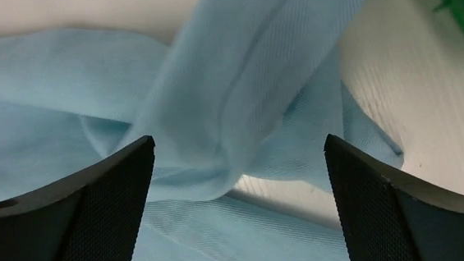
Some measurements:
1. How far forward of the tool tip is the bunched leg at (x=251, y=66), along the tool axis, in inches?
Approx. 2.2 inches.
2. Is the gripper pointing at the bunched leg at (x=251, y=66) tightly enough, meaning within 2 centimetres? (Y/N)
Y.
